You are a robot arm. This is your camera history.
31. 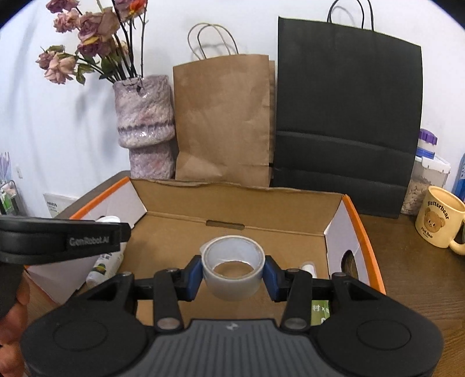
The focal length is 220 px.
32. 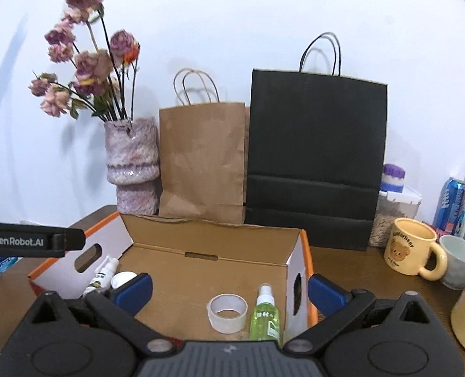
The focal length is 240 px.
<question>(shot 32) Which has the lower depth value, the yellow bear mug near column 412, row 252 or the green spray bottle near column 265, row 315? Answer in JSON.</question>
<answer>{"value": "green spray bottle"}</answer>
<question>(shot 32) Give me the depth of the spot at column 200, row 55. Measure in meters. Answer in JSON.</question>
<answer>{"value_m": 0.504}</answer>
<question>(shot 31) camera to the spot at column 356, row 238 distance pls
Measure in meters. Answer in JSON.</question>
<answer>{"value_m": 0.191}</answer>
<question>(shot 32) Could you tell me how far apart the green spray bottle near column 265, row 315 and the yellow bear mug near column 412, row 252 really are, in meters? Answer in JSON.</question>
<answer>{"value_m": 0.290}</answer>
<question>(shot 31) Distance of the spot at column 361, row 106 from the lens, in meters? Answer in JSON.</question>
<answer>{"value_m": 0.263}</answer>
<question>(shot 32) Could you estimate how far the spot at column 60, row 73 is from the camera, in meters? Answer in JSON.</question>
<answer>{"value_m": 0.600}</answer>
